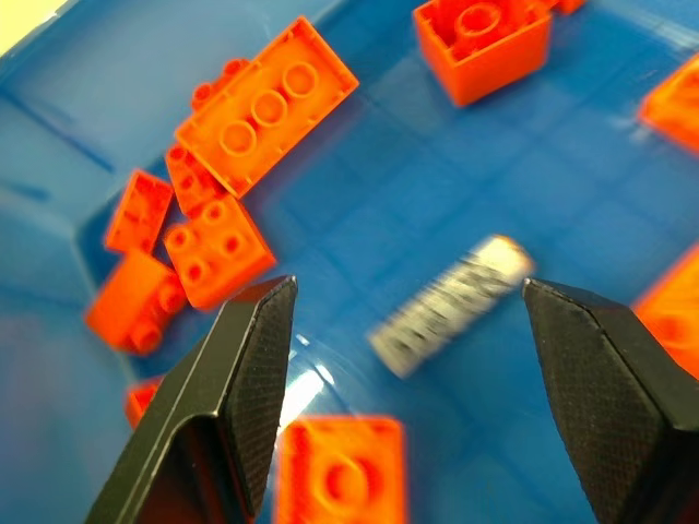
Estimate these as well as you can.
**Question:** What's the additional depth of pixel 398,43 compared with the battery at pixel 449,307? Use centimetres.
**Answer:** 4.6 centimeters

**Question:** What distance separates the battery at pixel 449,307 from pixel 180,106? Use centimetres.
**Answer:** 13.8 centimeters

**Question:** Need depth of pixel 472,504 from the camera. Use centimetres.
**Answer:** 10.5 centimeters

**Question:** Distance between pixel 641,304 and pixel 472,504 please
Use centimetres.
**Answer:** 6.9 centimeters

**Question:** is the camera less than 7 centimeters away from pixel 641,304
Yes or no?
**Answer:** No

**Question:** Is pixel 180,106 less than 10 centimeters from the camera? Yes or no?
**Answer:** No

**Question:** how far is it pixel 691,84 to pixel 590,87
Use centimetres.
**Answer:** 2.7 centimeters

